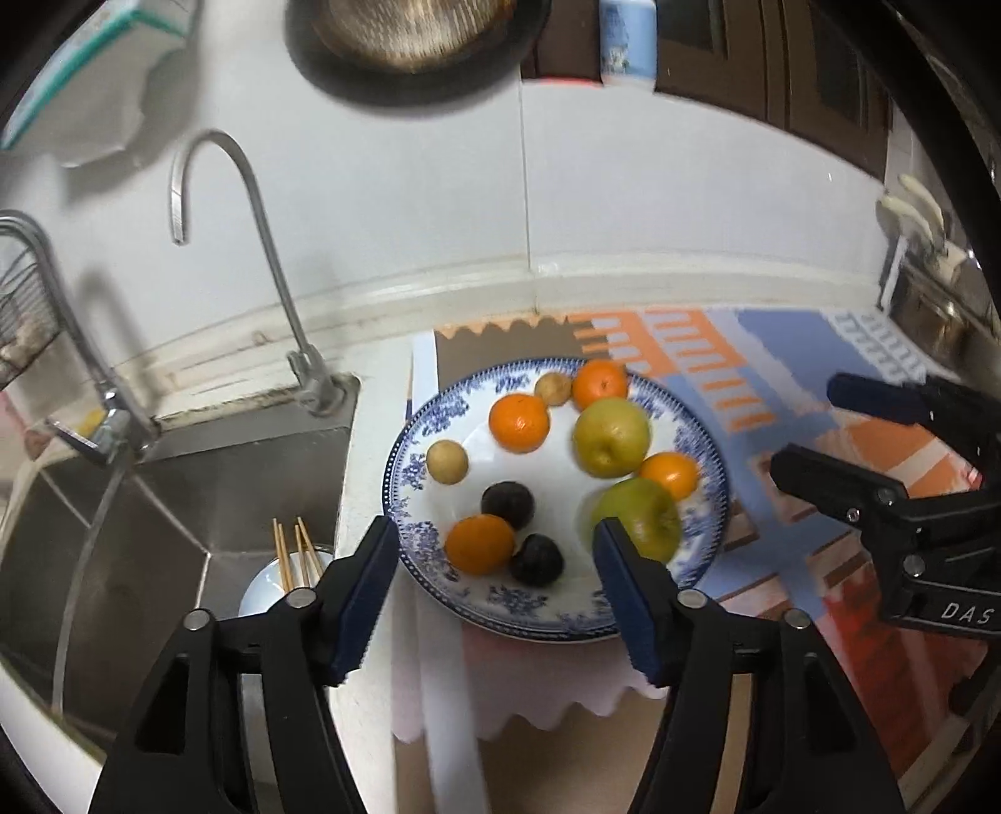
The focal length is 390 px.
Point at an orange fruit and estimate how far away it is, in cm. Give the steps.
Position in the image: (519, 416)
Opposite edges: (488, 423), (549, 423)
Size in the image = 549 - 488 = 61 px
Actual size ≈ 3.9 cm
Depth = focal length * actual size / size in the image = 390 * 3.9 / 61 = 24.9 cm
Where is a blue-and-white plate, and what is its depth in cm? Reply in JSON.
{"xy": [571, 608], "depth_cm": 17.0}
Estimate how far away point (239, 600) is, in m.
0.381
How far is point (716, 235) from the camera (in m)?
0.368
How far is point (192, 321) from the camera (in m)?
0.337
